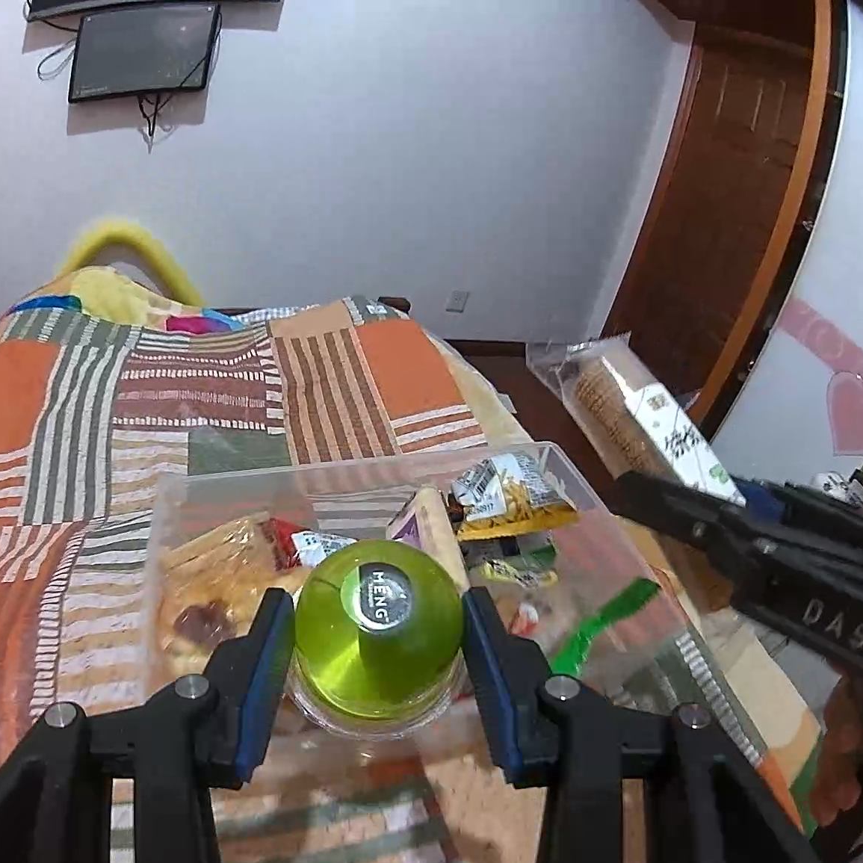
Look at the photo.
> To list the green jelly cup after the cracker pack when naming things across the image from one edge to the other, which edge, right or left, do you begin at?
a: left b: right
b
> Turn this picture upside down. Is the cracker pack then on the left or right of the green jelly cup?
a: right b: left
b
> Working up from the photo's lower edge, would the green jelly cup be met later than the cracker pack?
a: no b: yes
a
